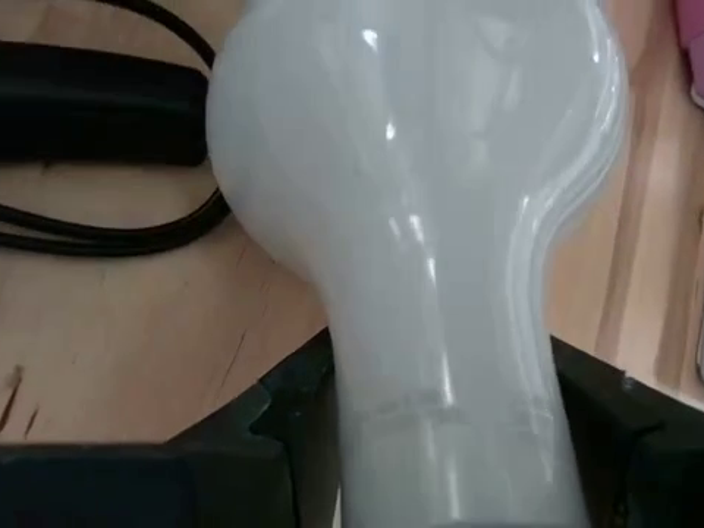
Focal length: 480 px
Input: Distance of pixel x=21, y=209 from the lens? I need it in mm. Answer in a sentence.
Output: Seen from the camera, pixel x=21, y=209 lies at a depth of 113 mm.
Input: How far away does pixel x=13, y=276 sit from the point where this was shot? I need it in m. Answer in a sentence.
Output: The z-distance from the camera to pixel x=13, y=276 is 0.111 m.
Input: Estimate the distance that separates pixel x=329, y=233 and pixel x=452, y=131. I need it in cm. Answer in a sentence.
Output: The straight-line distance between pixel x=329, y=233 and pixel x=452, y=131 is 2.5 cm.
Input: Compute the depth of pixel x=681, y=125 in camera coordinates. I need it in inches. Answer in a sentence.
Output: Pixel x=681, y=125 is at a depth of 8.9 in.
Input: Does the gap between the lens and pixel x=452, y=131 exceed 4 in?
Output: no
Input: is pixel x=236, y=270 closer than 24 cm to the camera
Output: yes
